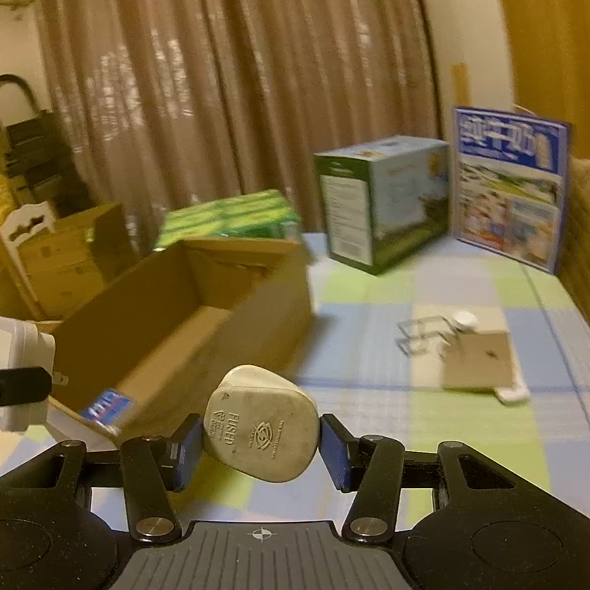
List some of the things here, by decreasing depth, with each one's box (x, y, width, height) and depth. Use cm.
- green box: [155, 190, 146, 59]; 66.3 cm
- open cardboard box: [52, 238, 260, 206]; 55.7 cm
- green box: [315, 136, 134, 138]; 53.4 cm
- brown cardboard piece: [442, 331, 72, 58]; 37.7 cm

